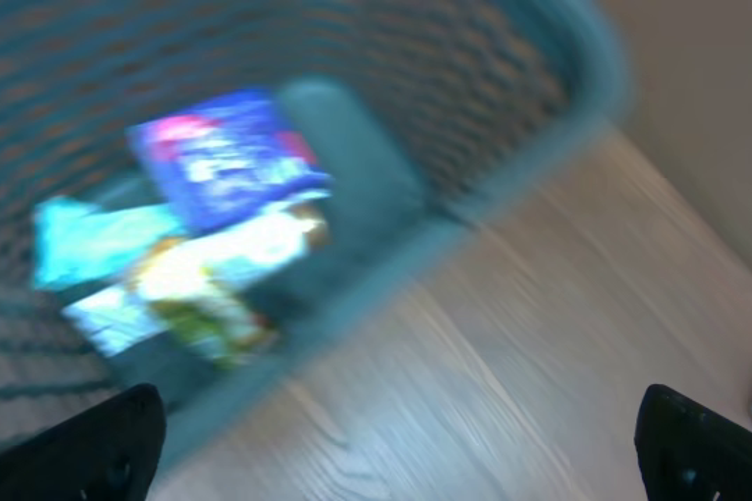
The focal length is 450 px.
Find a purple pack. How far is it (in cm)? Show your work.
Position in the image: (222, 152)
Edge pixels: (156, 182), (300, 138)
Apparent size = √((300 − 156)² + (182 − 138)²) = 151 px
Real size ≈ 13.2 cm
Depth = focal length × real size ÷ apparent size = 450 × 13.2 ÷ 151 = 39.3 cm
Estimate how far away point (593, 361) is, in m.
0.518
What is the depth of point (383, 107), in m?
0.477
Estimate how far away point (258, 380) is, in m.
0.200
